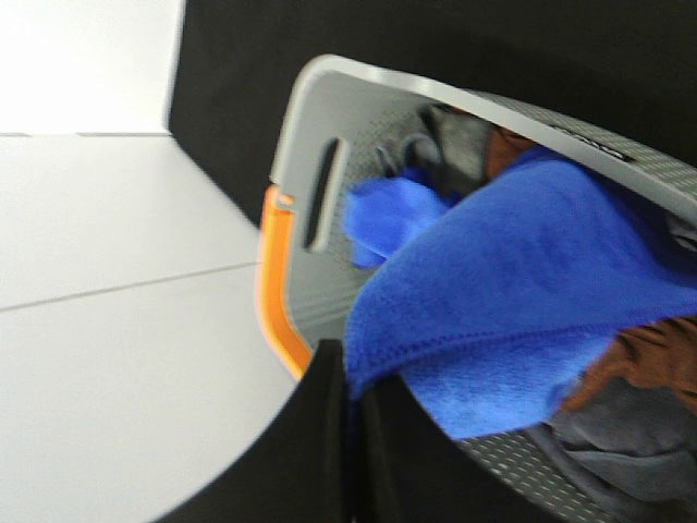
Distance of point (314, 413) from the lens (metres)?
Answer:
0.085 m.
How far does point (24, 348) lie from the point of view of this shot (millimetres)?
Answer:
I'd say 588 mm.
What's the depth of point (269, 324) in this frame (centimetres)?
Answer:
Point (269, 324) sits about 51.7 cm away.
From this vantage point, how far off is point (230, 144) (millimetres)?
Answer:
Roughly 938 mm.
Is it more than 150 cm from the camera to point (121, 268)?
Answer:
no
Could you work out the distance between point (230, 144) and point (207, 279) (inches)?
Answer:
I get 11.1 in.
